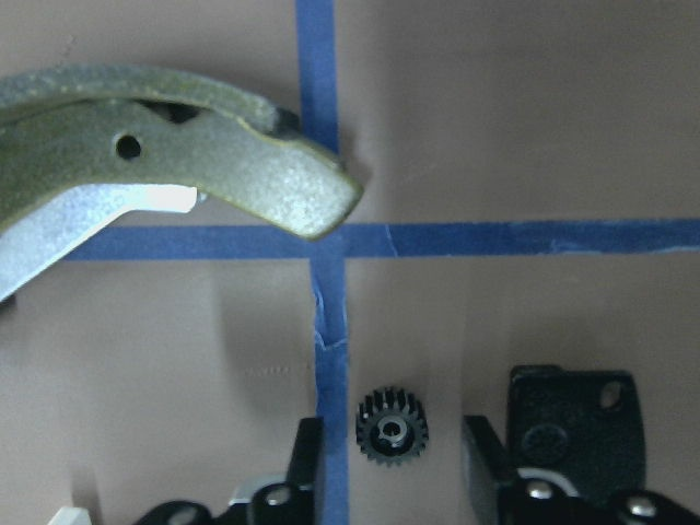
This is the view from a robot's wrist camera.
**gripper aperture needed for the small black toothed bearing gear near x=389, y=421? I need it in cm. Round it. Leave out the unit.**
2

